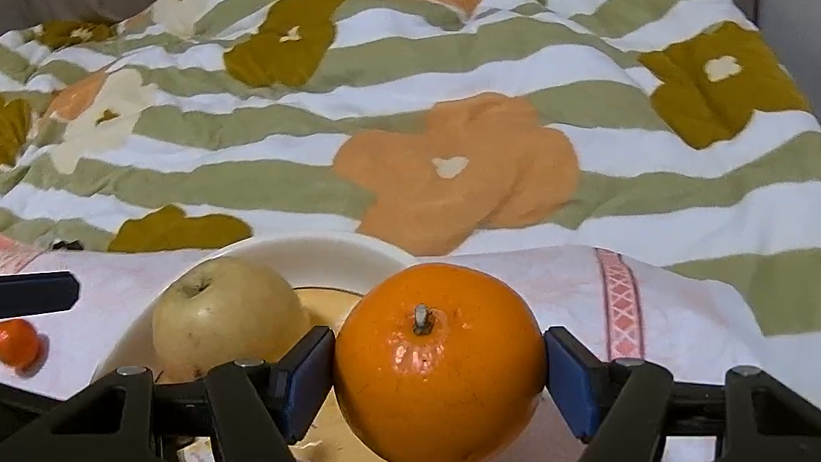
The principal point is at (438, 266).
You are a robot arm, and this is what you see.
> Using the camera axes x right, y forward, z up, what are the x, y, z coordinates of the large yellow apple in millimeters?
(-82, 205, -40)
